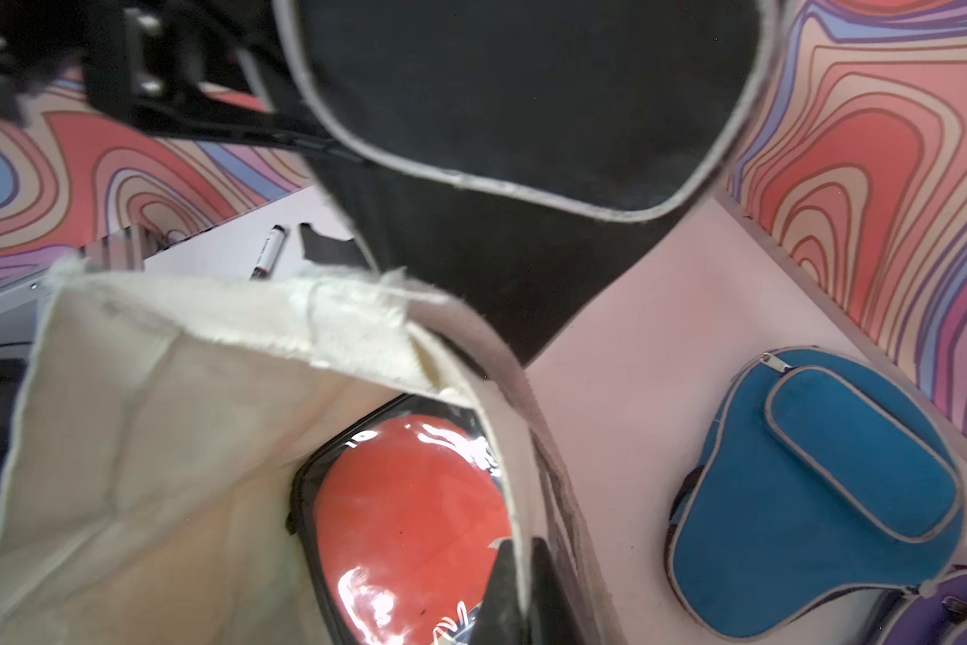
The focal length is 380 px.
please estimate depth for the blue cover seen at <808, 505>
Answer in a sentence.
The distance between the lens and the blue cover seen at <808, 505> is 0.330 meters.
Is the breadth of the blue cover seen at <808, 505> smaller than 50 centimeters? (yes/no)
Yes
